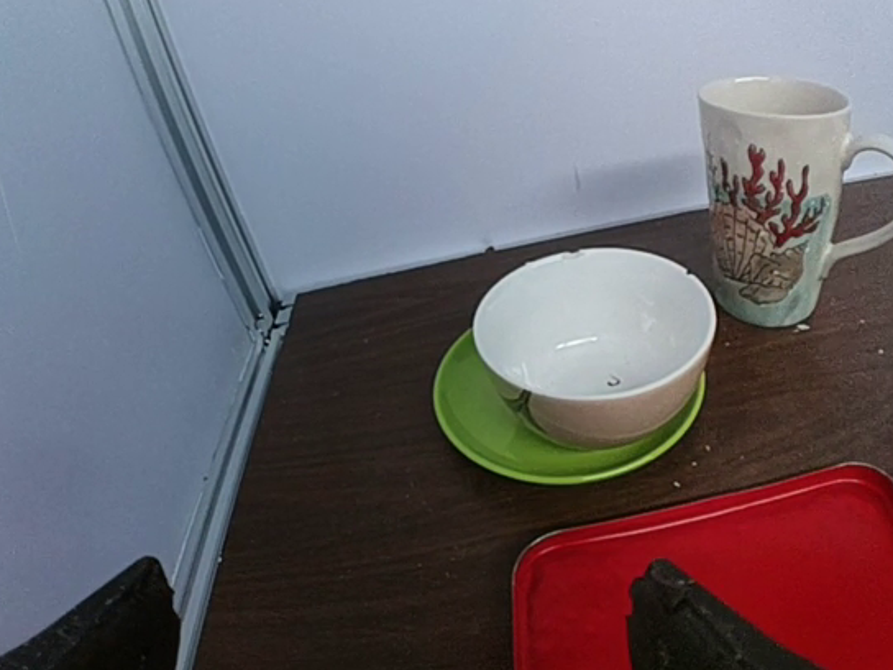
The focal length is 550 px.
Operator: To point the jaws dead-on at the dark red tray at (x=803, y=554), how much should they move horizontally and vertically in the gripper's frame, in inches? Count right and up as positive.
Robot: (7, -3)
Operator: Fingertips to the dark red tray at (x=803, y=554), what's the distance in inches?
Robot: 8
